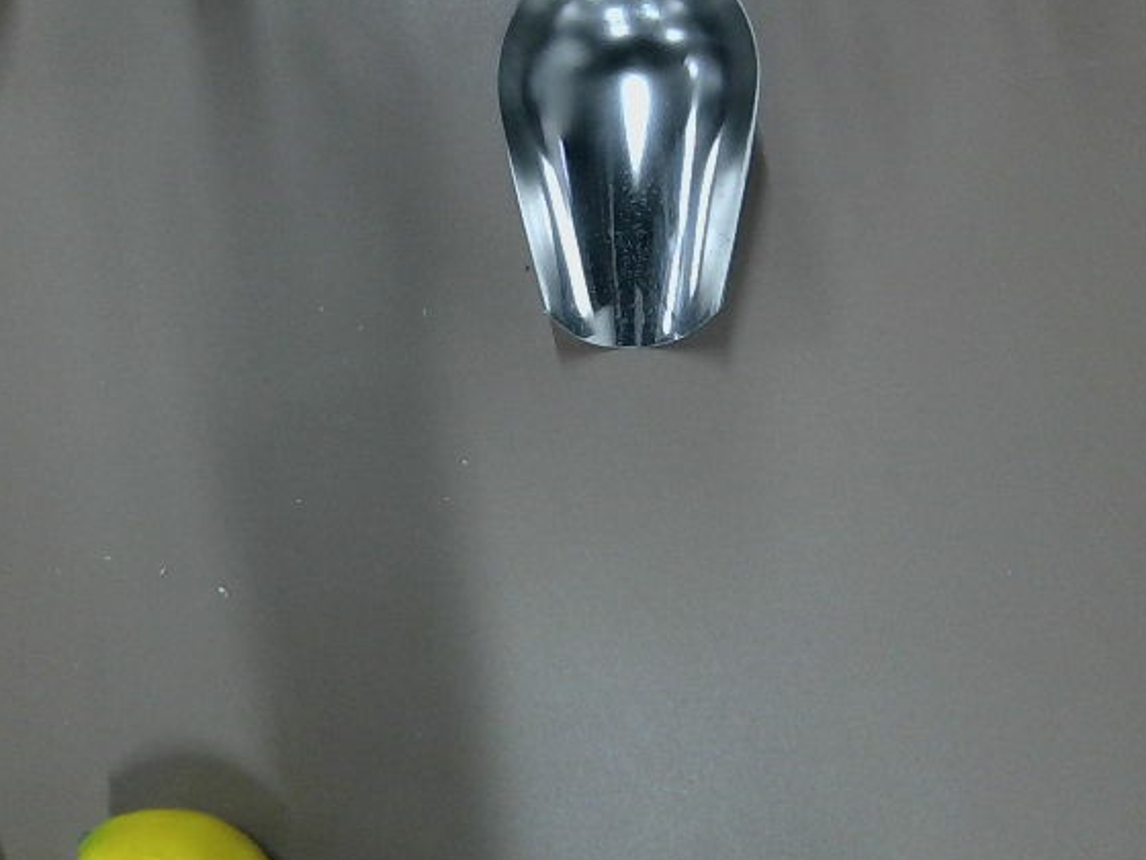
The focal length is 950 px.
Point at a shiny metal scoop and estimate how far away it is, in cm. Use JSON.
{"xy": [627, 68], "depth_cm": 35.0}
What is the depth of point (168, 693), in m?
0.392
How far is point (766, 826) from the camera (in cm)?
37.3
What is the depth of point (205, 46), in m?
0.400
